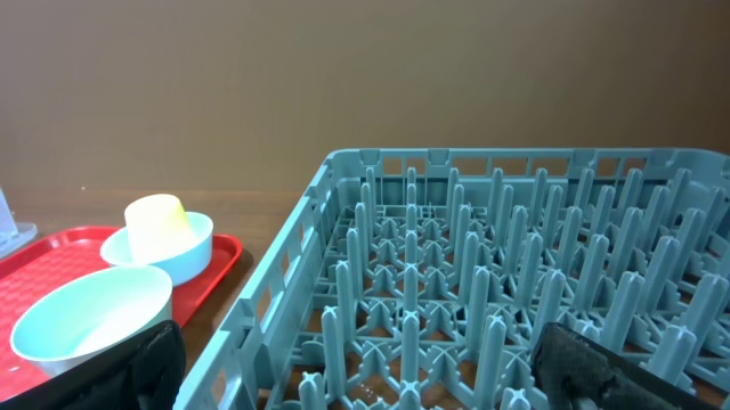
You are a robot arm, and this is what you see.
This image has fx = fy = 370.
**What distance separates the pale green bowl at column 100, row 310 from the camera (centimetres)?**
~35.2 cm

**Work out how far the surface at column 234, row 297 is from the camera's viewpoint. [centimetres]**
~38.8 cm

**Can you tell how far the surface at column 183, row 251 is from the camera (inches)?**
~15.3 in

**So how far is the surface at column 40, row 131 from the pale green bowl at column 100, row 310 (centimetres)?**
~48.1 cm

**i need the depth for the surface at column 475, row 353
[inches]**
~11.5 in

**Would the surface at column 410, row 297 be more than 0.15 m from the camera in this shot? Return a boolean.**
true

